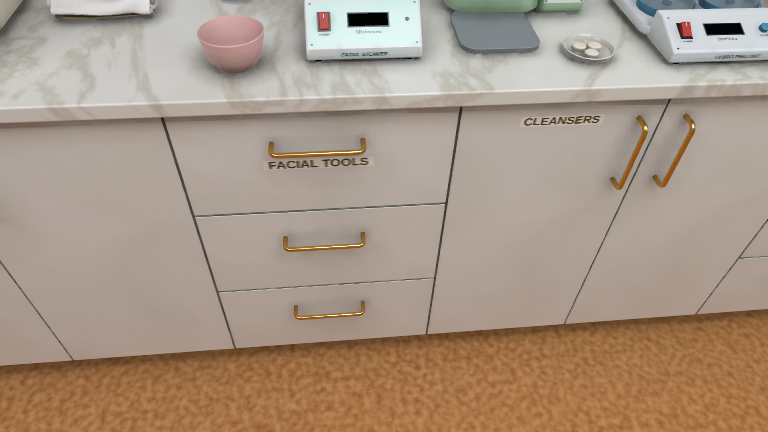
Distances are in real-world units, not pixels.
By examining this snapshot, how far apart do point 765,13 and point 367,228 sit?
0.841 metres

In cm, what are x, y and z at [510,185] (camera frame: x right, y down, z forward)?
(25.2, -6.1, 110.6)

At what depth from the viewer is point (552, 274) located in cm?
133.9

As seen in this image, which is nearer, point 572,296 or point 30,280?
point 30,280

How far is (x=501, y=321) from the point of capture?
1.469 meters

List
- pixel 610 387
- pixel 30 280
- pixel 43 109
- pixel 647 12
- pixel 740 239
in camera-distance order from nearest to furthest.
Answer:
pixel 43 109, pixel 647 12, pixel 30 280, pixel 740 239, pixel 610 387

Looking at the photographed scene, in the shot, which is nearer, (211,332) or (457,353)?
(211,332)

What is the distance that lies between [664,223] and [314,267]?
788 mm

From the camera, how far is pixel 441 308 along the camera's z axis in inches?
54.96

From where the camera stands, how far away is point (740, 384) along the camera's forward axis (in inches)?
59.16

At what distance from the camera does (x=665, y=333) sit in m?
1.609

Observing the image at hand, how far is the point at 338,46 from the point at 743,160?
0.842 m

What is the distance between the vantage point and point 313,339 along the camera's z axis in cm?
143.9

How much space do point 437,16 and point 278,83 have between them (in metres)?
0.375

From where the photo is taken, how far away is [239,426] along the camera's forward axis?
4.544 ft

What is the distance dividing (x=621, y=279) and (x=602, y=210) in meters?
0.288

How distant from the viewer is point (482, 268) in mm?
1293

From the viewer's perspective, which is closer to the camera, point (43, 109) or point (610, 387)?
point (43, 109)

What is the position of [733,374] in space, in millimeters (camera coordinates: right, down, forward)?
(959, 435, 1523)

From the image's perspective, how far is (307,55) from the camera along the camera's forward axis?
946 mm

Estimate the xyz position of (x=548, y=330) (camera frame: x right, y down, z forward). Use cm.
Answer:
(47.6, 33.1, 160.5)

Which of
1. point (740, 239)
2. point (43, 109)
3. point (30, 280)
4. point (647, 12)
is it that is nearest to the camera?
point (43, 109)

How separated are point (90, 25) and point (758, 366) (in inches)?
72.31
